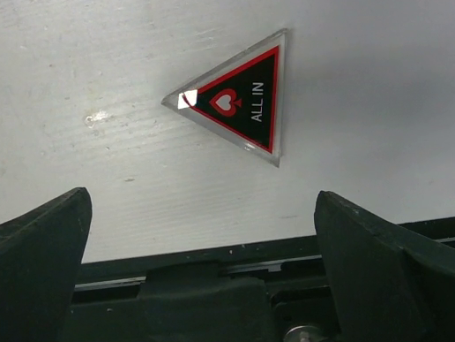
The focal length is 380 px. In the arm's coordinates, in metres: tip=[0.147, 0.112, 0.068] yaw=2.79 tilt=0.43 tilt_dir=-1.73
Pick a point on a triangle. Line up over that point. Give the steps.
Triangle: at (229, 99)
Spot straight below the gripper: (213, 134)
Offset right in the image ≈ 0.008 m
Offset up in the image ≈ 0.020 m
Image right, in the arm's axes = (cos(yaw), sin(yaw)) = (cos(2.79), sin(2.79)) = (-0.939, 0.344)
Image up, in the arm's axes = (-sin(yaw), cos(yaw)) = (-0.344, -0.939)
Move = offset right · image right + offset up · image up = 0.008 · (-0.939, 0.344) + 0.020 · (-0.344, -0.939) = (-0.014, -0.016) m
New position = tip + move = (0.147, 0.112) + (-0.014, -0.016) = (0.133, 0.096) m
Distance to move = √((-0.014)² + (-0.016)²) = 0.021 m
Lined up to begin with (within 0.02 m)? 0.021 ≥ 0.02, so no
